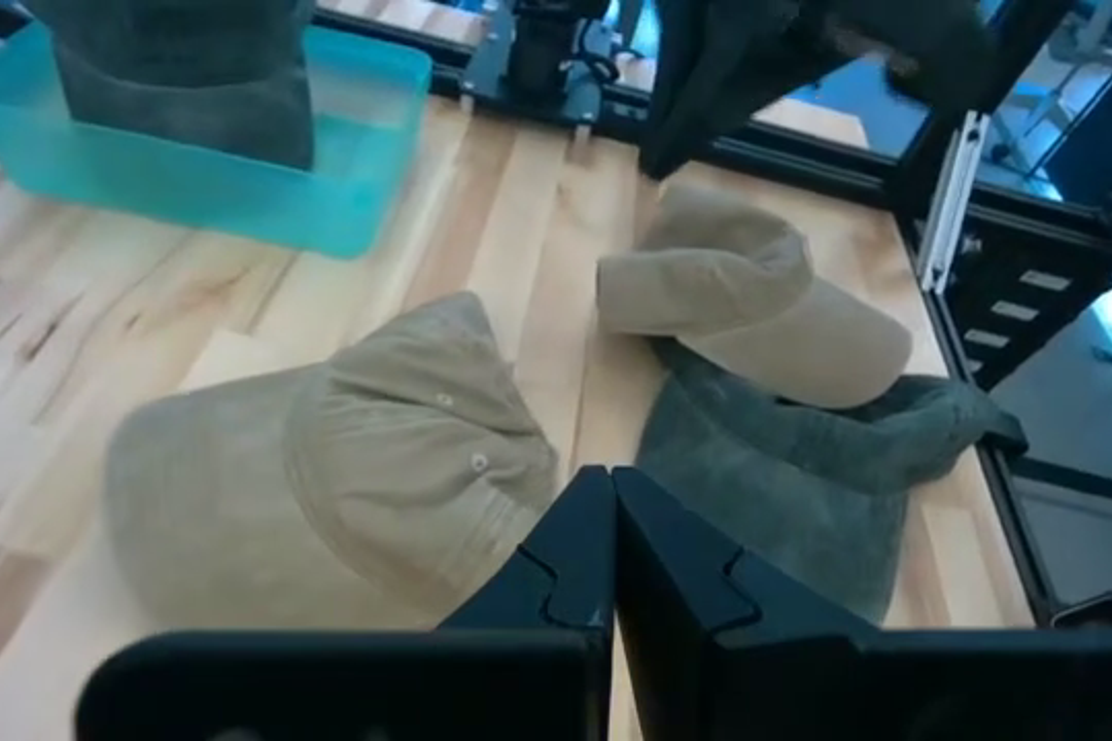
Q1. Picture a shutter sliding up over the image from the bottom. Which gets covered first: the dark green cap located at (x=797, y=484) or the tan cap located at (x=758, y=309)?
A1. The dark green cap

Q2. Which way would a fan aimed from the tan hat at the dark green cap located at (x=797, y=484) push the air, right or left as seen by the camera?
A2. Right

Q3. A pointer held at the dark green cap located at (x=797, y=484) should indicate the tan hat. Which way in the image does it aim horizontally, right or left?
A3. Left

